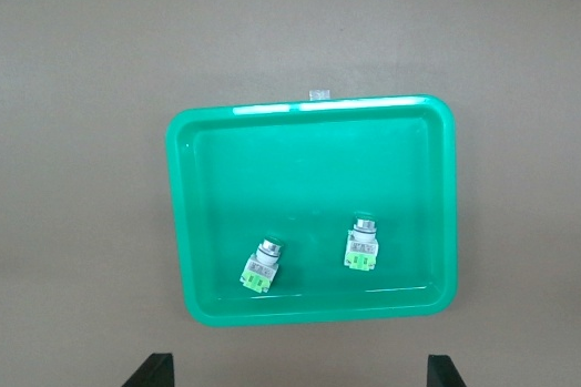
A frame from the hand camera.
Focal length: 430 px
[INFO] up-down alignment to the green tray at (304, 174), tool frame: Up: 0.064 meters
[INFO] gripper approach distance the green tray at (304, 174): 0.372 meters
